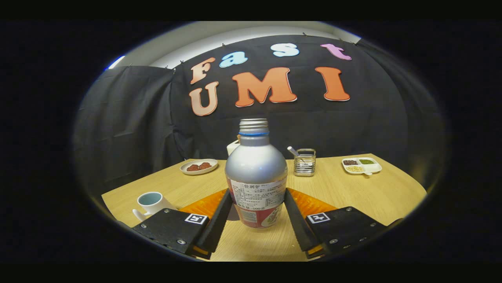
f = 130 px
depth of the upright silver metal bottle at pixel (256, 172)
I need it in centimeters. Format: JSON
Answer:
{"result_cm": 10.5}
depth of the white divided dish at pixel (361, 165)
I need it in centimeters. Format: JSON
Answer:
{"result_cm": 37.5}
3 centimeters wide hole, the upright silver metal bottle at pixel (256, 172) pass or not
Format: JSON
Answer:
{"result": false}
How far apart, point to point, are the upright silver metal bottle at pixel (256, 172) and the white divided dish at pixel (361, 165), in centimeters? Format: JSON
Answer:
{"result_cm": 50.6}
